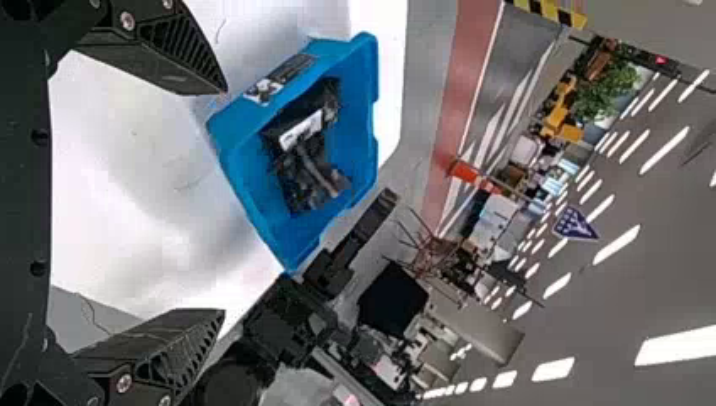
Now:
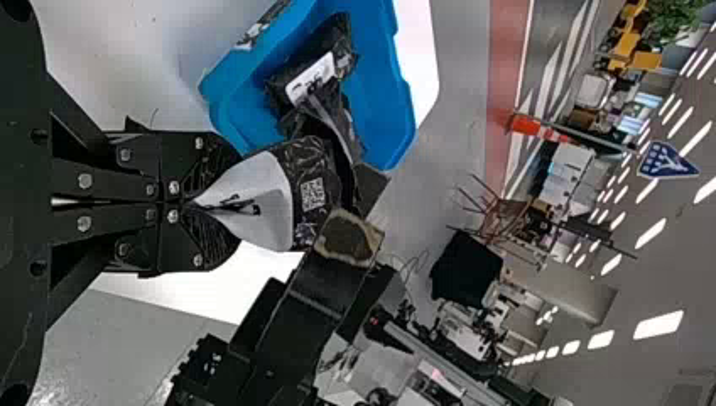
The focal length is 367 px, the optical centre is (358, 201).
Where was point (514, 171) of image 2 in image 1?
[449, 212]
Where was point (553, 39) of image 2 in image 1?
[498, 99]
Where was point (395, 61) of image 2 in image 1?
[371, 124]
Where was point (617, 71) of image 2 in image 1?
[547, 138]
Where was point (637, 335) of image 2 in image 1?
[535, 378]
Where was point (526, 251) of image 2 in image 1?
[450, 288]
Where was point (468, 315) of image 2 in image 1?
[389, 344]
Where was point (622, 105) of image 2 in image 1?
[547, 168]
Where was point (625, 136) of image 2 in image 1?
[547, 195]
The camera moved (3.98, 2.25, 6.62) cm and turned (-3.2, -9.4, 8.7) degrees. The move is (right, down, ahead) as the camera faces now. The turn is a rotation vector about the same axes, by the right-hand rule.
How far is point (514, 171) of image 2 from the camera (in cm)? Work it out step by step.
Same point in image 1: (449, 212)
Lens distortion: small
Without the rotation = (449, 212) rotated by (3.2, 9.4, -8.7) degrees = (515, 172)
Parallax in x = 515 - 514 = 1 px, too small to triangulate
Depth by eye ≈ 615.7 cm
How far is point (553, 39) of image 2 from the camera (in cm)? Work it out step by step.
Same point in image 1: (498, 99)
Lens distortion: small
Without the rotation = (498, 99) rotated by (3.2, 9.4, -8.7) degrees = (555, 40)
Parallax in x = 555 - 553 = 2 px, too small to triangulate
Depth by eye ≈ 450.7 cm
